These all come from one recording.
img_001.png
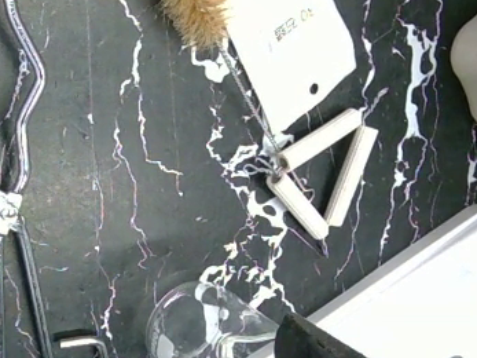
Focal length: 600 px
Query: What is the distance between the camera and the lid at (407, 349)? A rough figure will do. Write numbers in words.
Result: Forty centimetres
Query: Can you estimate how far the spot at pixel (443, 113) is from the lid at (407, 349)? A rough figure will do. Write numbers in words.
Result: Fifteen centimetres
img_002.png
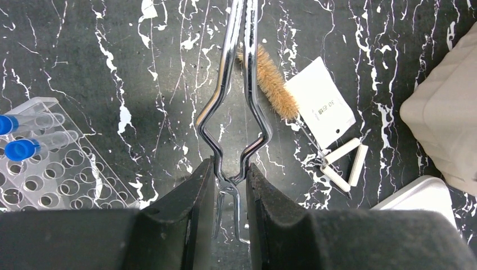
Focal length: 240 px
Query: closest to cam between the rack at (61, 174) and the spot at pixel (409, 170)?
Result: The rack at (61, 174)
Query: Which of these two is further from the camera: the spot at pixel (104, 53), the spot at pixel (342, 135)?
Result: The spot at pixel (342, 135)
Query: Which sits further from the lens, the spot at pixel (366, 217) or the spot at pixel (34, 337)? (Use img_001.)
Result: The spot at pixel (366, 217)
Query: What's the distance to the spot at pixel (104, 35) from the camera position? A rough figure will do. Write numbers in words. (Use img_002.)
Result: Twenty-three centimetres
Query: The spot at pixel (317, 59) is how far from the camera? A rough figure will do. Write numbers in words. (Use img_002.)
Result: Twenty-eight centimetres
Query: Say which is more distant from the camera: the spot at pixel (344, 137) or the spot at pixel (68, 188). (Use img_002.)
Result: The spot at pixel (344, 137)
